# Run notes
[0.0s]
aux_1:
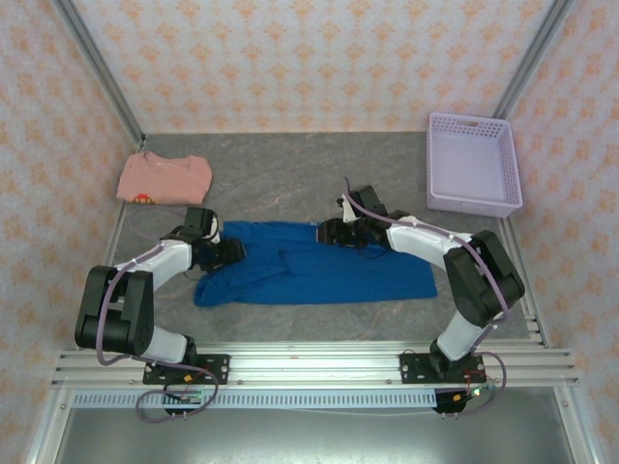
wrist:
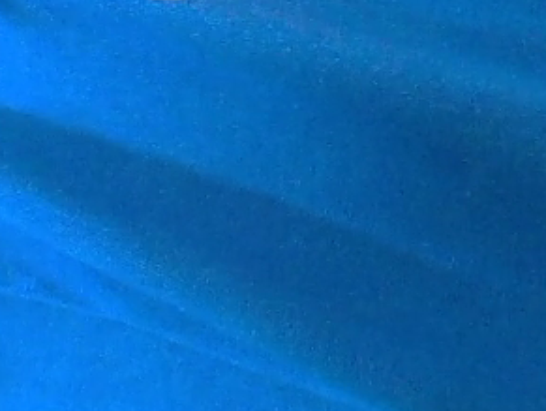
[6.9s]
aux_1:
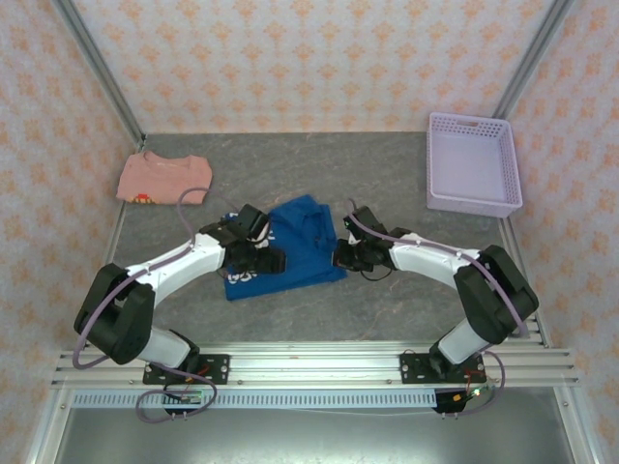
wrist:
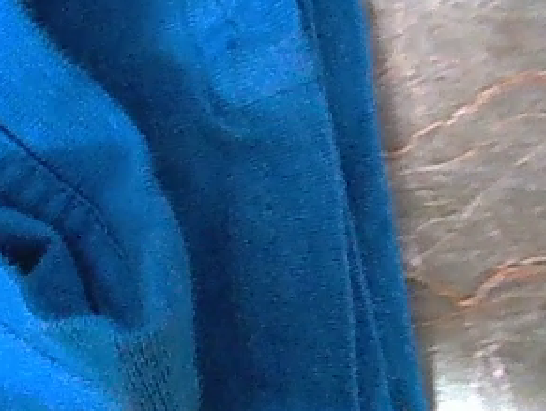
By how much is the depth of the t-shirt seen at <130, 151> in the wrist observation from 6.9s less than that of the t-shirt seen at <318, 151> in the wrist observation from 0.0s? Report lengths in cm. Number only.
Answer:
2.1
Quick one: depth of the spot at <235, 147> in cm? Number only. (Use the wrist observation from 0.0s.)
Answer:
13.7
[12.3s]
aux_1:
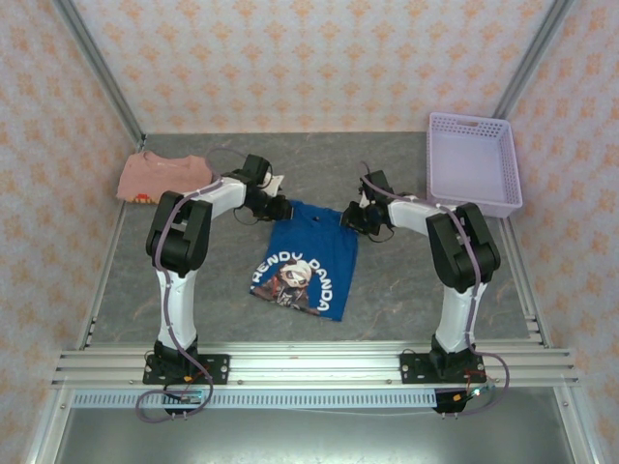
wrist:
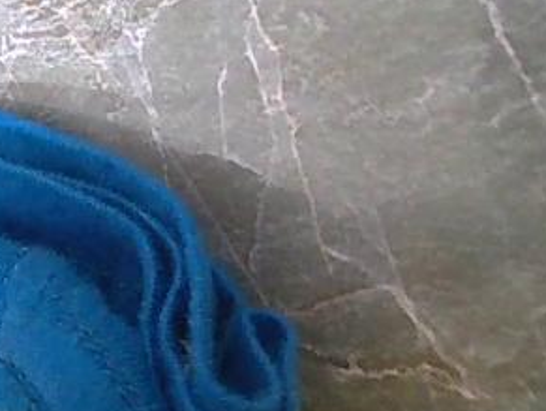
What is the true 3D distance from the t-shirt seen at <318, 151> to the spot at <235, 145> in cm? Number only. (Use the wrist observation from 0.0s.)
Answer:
1.6
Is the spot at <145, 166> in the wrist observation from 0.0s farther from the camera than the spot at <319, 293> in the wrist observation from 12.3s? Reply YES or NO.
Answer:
YES
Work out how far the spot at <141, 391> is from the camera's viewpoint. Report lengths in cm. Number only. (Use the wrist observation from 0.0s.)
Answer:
15.9
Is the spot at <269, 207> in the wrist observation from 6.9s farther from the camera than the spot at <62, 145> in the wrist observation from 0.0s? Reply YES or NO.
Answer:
NO
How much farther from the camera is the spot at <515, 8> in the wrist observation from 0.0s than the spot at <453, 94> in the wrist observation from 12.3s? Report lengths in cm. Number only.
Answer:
4.8
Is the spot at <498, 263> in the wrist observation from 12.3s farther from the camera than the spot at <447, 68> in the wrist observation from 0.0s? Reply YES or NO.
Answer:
NO
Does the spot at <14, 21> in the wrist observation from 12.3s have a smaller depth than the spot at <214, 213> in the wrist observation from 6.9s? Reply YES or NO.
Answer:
YES
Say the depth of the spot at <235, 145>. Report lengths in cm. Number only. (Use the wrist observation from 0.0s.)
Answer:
13.7
